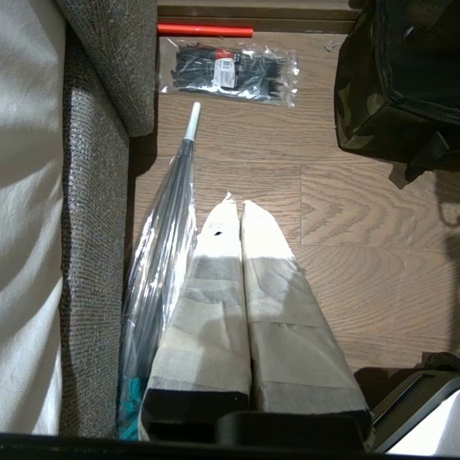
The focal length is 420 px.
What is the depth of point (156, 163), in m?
0.681
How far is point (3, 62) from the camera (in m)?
0.229
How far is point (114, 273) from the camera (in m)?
0.477
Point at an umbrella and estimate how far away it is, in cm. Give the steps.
Pixel: (168, 230)
Edge pixels: (116, 420), (194, 142)
Size in the image = √((194 − 116)² + (420 − 142)²) = 289 px
Actual size ≈ 42.1 cm
Distance = focal length × actual size ÷ size in the image = 420 × 42.1 ÷ 289 = 61.2 cm
